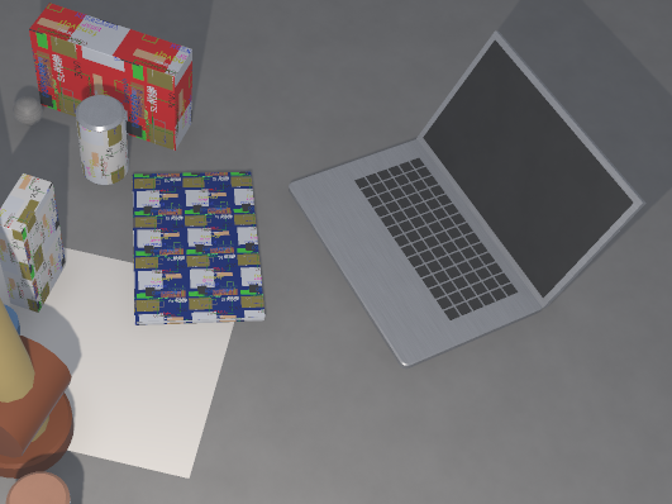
Input: Give me the range from the camera to the laptop at (470, 212).
Output: 1.52 metres.
Input: In this photo, does the box at (114, 71) lie less than 0.59 metres from the point the shot was taken from? Return a boolean.
Output: False
Input: Estimate the camera's range to the spot at (514, 228).
Output: 1.47 metres.
